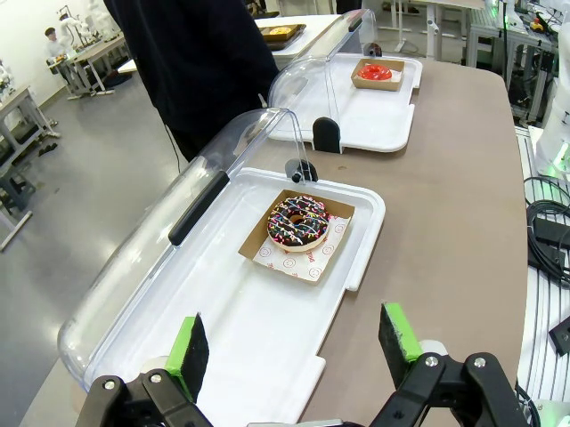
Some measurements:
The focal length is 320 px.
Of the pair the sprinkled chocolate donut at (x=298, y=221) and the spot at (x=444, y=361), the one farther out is the sprinkled chocolate donut at (x=298, y=221).
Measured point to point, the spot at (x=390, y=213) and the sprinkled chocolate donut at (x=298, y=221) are fifteen centimetres apart.
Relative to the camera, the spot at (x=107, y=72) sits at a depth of four hundred one centimetres.
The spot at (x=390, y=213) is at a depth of fifty-one centimetres.
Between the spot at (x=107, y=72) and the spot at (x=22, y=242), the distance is three hundred twelve centimetres.
